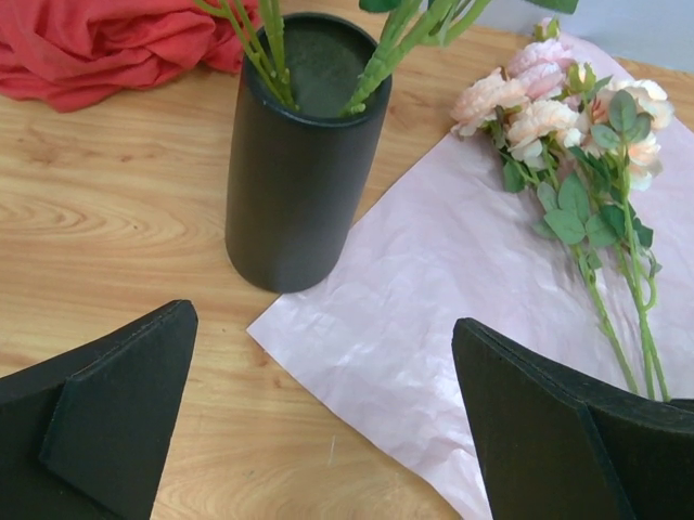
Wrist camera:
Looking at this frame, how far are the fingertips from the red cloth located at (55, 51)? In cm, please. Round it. Measured from the fingertips, the red cloth located at (55, 51) is 36cm away.
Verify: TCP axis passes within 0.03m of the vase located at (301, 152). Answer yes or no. Yes.
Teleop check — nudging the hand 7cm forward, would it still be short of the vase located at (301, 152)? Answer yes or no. Yes.
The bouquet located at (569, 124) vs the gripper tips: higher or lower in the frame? The bouquet located at (569, 124) is higher in the frame.
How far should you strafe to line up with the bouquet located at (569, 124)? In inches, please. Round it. The lateral move that lines the hand up with the bouquet located at (569, 124) is 9in right.
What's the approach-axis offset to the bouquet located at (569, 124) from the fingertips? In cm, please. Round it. In the pointing direction, the distance still to close between the jaws and the bouquet located at (569, 124) is 30cm.
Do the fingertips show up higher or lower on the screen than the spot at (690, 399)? The fingertips are higher in the shot.
